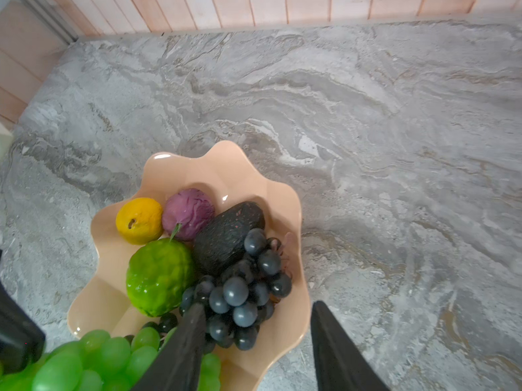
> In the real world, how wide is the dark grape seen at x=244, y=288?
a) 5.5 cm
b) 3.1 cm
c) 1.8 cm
c) 1.8 cm
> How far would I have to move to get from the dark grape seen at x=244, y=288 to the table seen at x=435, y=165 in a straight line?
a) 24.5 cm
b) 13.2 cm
a) 24.5 cm
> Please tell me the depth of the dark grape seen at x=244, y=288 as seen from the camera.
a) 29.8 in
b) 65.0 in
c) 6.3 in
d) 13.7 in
c) 6.3 in
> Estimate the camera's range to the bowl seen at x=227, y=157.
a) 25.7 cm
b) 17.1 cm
a) 25.7 cm
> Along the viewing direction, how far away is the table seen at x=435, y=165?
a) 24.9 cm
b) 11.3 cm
a) 24.9 cm
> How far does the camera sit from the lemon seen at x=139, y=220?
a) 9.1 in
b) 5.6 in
a) 9.1 in
